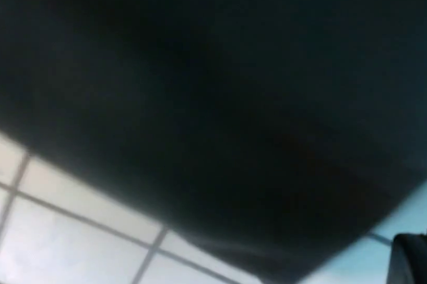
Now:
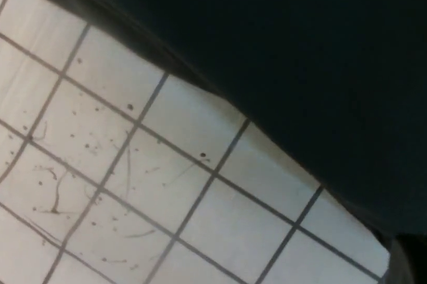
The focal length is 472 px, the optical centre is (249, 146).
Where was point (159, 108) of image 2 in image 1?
out of view
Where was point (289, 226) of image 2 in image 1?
[146, 250]
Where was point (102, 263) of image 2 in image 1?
out of view
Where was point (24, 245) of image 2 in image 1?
out of view
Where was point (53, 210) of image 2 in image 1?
out of view
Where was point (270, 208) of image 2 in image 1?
[113, 232]
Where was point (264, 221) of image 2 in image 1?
[106, 249]
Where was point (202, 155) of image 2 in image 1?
out of view
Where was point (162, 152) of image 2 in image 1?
out of view
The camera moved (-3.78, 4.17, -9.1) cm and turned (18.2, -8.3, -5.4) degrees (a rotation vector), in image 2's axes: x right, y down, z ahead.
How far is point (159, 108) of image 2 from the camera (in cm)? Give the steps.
Same point in image 1: out of view, so can't triangulate
Depth ≈ 24.2 cm
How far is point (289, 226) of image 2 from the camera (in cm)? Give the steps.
Same point in image 1: (146, 250)
Lens distortion: small
With the camera's turn undone = (146, 250) rotated by (-18.2, 8.3, 5.4) degrees = (190, 412)
Parallax in y = 412 - 226 = 186 px
Pixels from centre = 412 - 146 = 266 px
Depth = (focal length * move down - pixels from centre * move ahead) / parallax = (472 * 4.17 - 266 * (-9.1)) / 186 = (1968.24 - (-2420.6)) / 186 = 4388.84 / 186 = 23.6 cm
